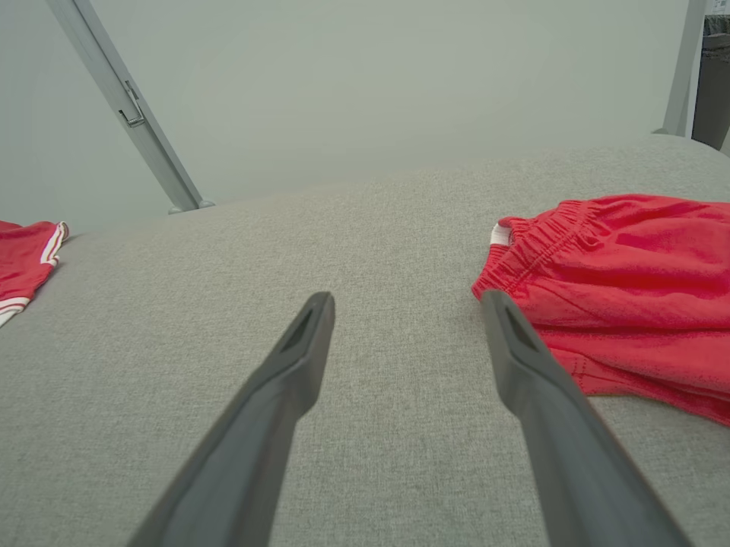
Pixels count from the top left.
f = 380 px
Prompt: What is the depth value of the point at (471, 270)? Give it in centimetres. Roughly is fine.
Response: The point at (471, 270) sits about 26 cm away.

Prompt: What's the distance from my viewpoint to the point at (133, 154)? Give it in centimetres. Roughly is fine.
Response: 78 cm, roughly.

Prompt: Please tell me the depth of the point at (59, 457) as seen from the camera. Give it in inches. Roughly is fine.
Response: I'd say 9 in.

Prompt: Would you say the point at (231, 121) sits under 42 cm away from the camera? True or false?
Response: false

